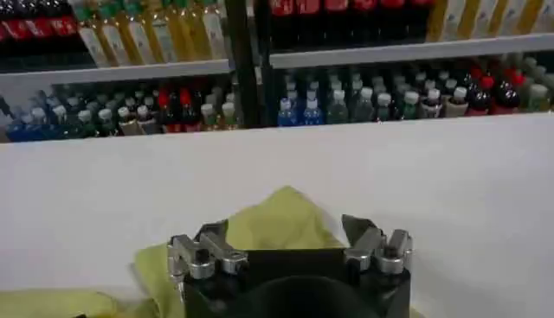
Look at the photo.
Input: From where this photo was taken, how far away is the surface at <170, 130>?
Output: 93.7 centimetres.
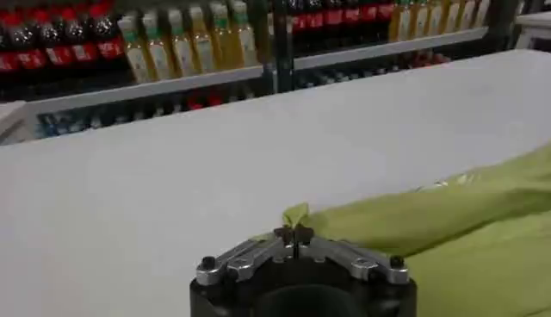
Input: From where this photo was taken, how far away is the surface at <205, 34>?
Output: 93.7 centimetres.
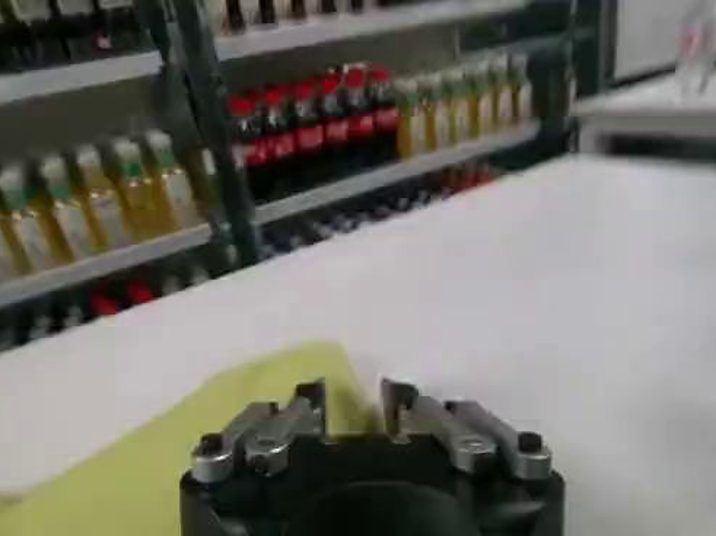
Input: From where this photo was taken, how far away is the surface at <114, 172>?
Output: 97.8 centimetres.
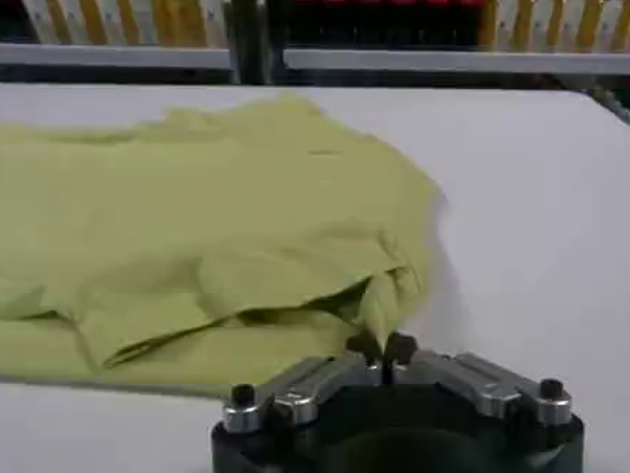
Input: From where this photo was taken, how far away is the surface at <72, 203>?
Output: 34.5 centimetres.
